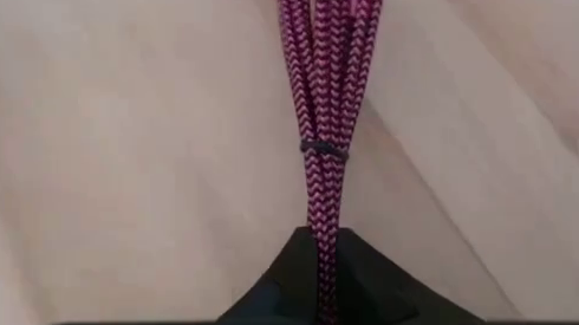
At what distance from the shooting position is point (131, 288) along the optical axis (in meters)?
0.126

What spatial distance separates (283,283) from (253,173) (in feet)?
0.211

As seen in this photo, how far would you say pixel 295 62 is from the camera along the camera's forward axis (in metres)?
0.106

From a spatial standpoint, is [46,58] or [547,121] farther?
[46,58]

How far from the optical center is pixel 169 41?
148 millimetres

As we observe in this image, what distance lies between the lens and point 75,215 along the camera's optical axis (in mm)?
135

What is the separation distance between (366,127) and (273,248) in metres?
0.052

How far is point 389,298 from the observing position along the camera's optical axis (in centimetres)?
6.4

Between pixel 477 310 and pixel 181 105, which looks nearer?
pixel 477 310

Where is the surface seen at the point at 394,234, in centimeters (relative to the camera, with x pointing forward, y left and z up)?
(12.2, -3.4, -2.3)

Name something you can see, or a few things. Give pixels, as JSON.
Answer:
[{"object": "red braided USB cable", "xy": [320, 121]}]

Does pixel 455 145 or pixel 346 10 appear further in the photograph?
pixel 455 145

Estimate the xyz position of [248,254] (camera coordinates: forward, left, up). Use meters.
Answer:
(0.125, 0.013, -0.030)

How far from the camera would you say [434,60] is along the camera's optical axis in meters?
0.135

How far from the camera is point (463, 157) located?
0.412 feet

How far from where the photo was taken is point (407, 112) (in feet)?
0.431

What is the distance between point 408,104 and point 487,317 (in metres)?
0.072

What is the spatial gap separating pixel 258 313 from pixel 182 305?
0.073m
